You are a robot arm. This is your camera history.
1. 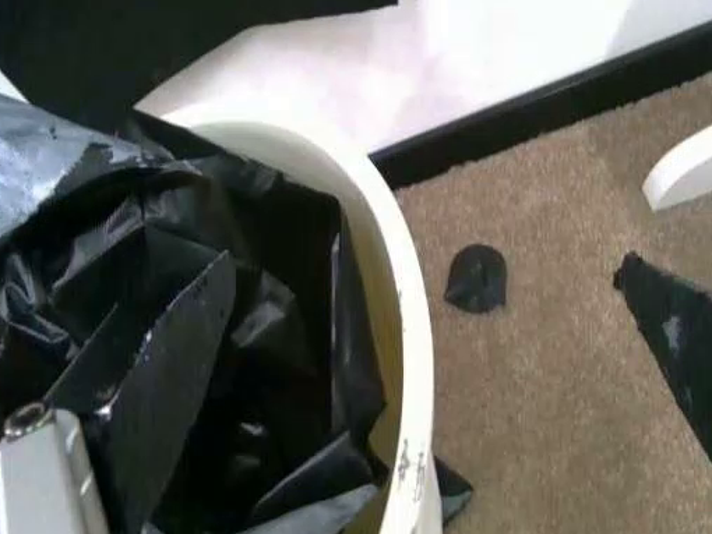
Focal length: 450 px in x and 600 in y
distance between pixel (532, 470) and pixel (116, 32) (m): 0.433
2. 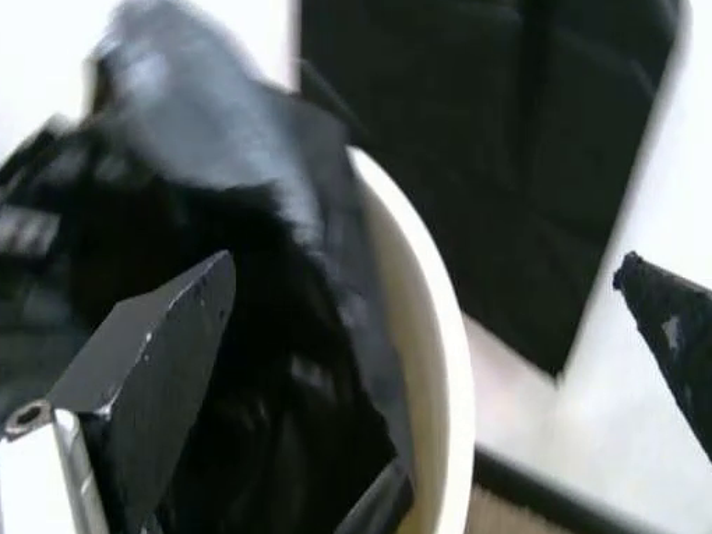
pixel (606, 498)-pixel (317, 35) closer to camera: pixel (317, 35)
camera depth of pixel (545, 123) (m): 0.361
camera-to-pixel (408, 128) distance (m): 0.418
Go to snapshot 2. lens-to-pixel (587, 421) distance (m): 0.489
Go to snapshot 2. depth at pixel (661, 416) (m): 0.448
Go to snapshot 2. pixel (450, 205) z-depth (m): 0.431
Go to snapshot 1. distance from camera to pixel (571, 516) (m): 0.362
